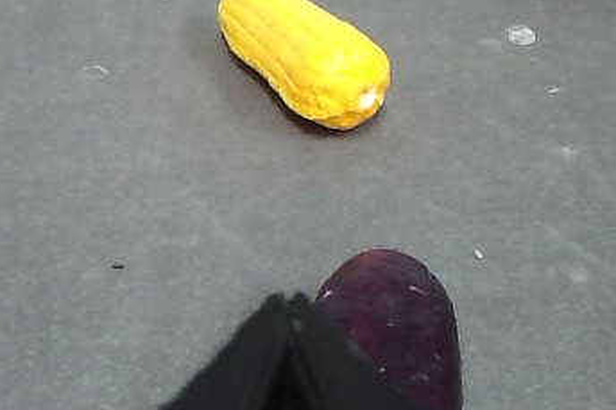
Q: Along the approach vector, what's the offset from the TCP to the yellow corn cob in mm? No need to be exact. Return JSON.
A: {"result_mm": 250}
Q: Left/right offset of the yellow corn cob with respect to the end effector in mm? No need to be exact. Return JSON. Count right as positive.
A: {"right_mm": 8}
